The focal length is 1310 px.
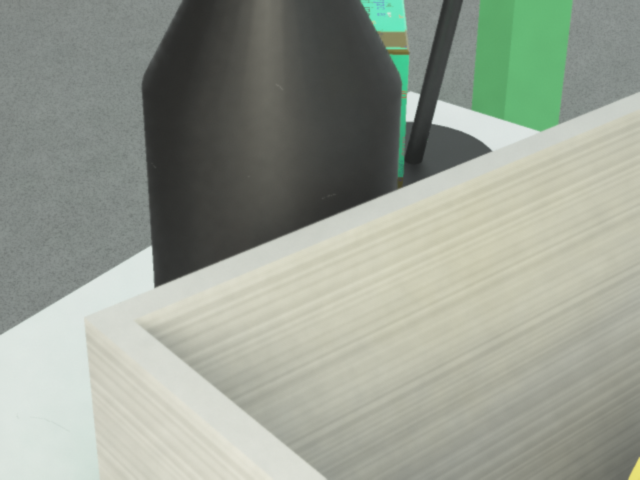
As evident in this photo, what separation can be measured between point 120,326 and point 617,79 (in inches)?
102.80

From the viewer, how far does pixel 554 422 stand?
50.5cm

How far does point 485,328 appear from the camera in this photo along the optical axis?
0.448m

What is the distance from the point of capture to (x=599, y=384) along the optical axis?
1.693 ft

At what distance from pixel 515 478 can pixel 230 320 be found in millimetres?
185

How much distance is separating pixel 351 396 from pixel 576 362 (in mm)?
120

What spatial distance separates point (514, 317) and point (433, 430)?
0.048 m

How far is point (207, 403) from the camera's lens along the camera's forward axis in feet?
1.020

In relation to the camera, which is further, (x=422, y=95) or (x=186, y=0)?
(x=422, y=95)

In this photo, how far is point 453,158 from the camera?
0.860 m

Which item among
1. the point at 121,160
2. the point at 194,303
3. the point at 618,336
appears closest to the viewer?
the point at 194,303

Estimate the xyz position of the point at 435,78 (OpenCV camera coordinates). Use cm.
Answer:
(7.2, -10.1, 81.7)

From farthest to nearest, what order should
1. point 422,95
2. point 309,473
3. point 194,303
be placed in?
1. point 422,95
2. point 194,303
3. point 309,473

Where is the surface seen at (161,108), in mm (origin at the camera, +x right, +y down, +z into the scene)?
(-51, -42, 420)

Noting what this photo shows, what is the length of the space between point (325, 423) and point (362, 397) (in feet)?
0.051

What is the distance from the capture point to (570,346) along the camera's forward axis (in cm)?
48.9

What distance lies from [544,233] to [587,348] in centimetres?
7.2

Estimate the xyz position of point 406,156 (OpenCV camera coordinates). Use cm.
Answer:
(5.6, -5.4, 85.3)

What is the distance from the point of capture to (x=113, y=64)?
286.5 centimetres

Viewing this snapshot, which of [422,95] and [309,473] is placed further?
[422,95]

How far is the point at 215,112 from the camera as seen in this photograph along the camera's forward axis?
40.8 cm

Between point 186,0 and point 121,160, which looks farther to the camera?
point 121,160

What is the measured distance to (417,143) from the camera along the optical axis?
84.4 centimetres
